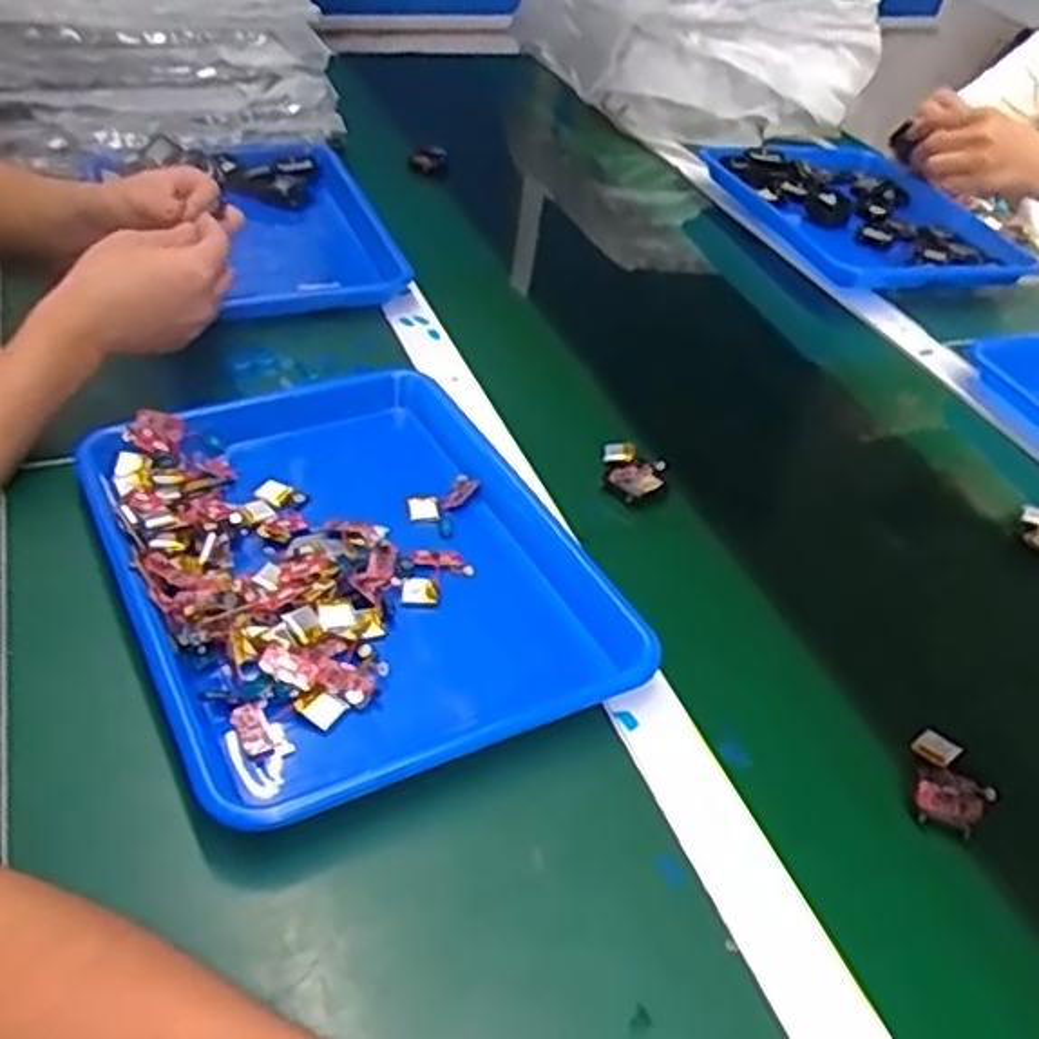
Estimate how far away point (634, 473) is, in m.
0.711
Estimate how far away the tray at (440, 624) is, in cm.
60.3
